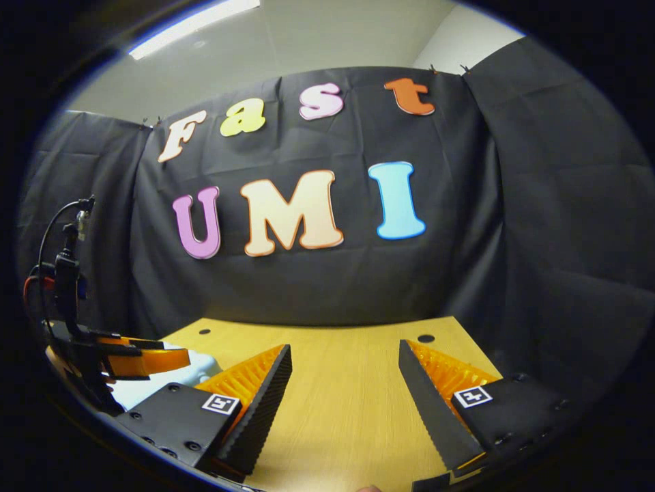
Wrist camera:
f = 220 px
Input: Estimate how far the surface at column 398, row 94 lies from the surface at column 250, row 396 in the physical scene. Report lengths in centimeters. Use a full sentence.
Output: The distance separating the surface at column 250, row 396 and the surface at column 398, row 94 is roughly 108.7 cm.
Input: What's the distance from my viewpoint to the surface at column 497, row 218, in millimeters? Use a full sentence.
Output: Looking through the camera, the surface at column 497, row 218 is about 651 mm away.
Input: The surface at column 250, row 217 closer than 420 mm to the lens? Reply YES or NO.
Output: NO
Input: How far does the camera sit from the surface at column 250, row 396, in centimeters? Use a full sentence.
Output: The surface at column 250, row 396 has a depth from the camera of 8.0 cm.
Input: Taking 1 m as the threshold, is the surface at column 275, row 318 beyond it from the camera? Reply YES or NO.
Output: NO
